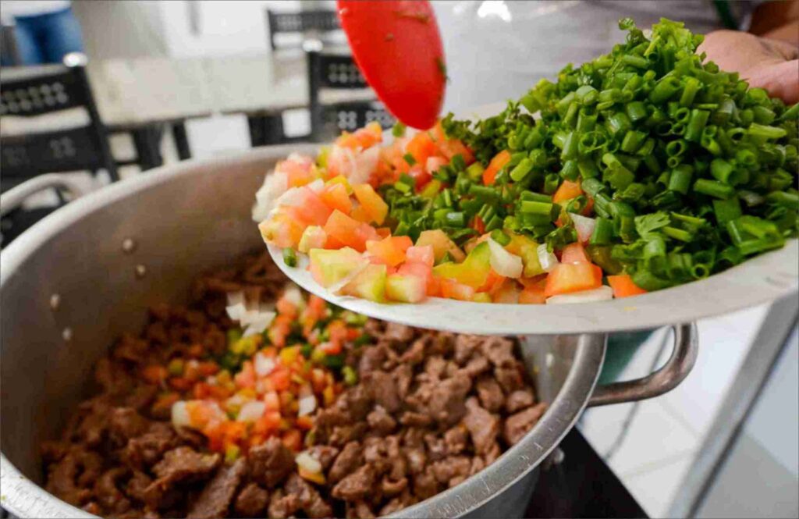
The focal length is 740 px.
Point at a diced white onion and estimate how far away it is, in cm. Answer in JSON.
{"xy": [583, 296], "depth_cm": 29.6}
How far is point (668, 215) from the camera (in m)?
0.300
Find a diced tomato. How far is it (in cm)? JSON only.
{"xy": [349, 231], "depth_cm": 34.2}
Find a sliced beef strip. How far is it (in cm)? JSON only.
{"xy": [185, 465], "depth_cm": 40.9}
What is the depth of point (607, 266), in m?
0.313
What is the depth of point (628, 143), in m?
0.306
